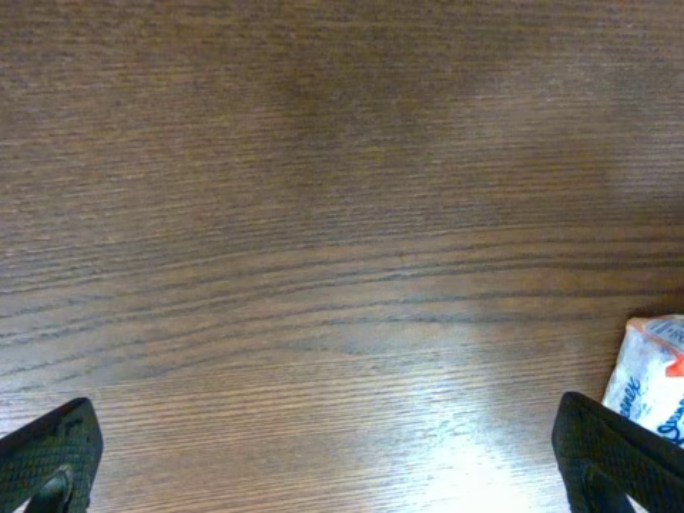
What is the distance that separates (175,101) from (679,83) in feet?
0.55

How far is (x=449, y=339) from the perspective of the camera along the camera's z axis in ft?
0.57

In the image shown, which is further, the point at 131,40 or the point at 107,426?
the point at 107,426

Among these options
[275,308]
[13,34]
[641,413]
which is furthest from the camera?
[641,413]

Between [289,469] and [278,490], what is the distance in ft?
0.04

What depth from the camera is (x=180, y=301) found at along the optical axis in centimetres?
14.8

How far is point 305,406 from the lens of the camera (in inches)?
6.68

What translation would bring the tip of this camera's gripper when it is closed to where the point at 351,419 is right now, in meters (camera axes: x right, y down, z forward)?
(0.007, 0.028, 0.081)

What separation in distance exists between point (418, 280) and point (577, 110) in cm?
7.8

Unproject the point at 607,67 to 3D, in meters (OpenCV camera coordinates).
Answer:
(0.087, -0.062, 0.153)

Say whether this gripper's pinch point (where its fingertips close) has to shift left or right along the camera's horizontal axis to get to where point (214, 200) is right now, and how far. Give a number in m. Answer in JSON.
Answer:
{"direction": "left", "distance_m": 0.036}

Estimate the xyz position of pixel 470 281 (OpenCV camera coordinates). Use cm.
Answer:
(4.6, 0.9, 16.7)

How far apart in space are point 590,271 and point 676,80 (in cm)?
7.1

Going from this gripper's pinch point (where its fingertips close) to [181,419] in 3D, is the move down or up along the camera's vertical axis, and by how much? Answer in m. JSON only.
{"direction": "down", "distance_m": 0.024}

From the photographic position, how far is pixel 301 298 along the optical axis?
0.16m

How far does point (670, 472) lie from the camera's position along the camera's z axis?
0.07 metres

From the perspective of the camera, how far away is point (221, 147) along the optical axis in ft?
0.45

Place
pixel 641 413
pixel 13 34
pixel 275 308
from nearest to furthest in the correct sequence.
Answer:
pixel 13 34 → pixel 275 308 → pixel 641 413

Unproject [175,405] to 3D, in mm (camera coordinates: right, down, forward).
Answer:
(-58, 52, 159)

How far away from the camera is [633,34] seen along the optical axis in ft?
0.50

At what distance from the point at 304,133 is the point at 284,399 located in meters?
0.09

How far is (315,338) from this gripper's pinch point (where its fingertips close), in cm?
6.7

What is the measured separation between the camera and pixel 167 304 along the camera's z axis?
14.7 cm

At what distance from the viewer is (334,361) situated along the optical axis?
166 mm

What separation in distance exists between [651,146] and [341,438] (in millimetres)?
156

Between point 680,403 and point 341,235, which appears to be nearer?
point 341,235

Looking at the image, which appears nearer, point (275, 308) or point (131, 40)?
point (131, 40)
